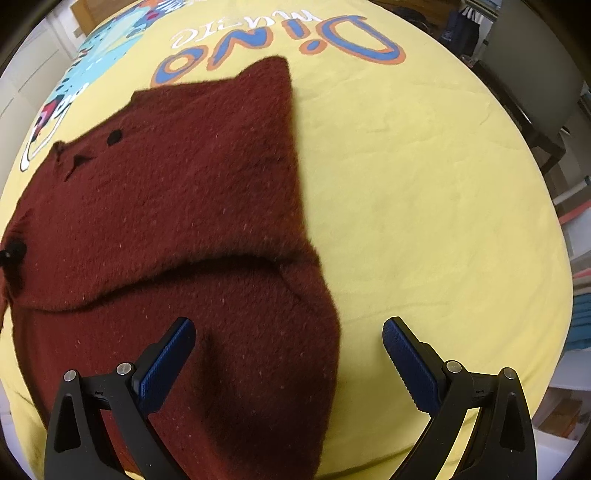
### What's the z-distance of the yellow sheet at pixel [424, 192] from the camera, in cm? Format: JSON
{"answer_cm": 14.9}

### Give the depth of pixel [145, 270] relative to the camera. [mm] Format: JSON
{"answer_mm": 133}

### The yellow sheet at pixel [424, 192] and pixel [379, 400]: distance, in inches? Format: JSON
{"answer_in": 6.1}

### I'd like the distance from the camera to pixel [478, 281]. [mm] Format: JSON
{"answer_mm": 135}

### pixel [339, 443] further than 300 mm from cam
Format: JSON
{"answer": false}

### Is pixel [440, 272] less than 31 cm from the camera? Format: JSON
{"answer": true}

